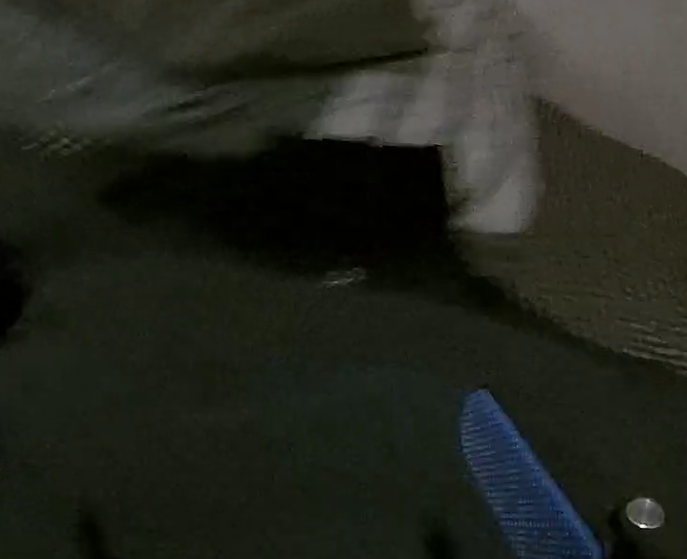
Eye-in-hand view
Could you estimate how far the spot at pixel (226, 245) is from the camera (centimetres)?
approx. 34.4 cm
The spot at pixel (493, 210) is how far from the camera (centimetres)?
approx. 46.5 cm
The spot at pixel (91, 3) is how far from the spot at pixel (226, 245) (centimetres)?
approx. 34.2 cm
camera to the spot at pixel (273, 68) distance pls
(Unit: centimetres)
approx. 50.4 cm
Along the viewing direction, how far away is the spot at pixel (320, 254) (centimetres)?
approx. 36.3 cm
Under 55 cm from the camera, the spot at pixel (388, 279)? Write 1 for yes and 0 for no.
1
